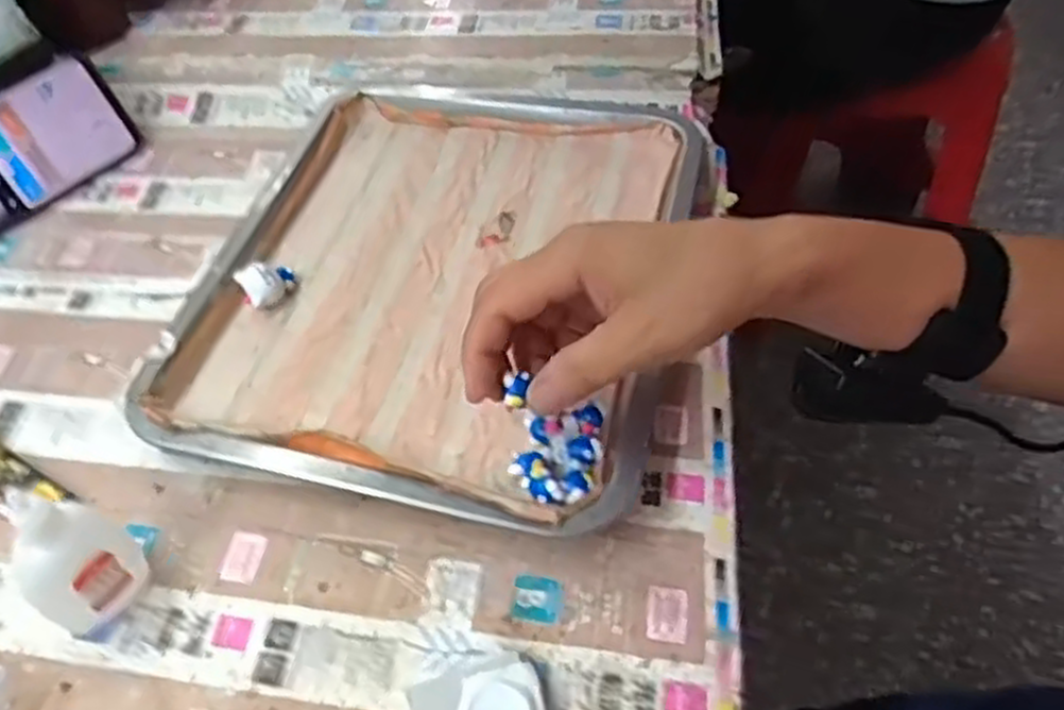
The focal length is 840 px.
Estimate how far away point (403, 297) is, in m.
0.48
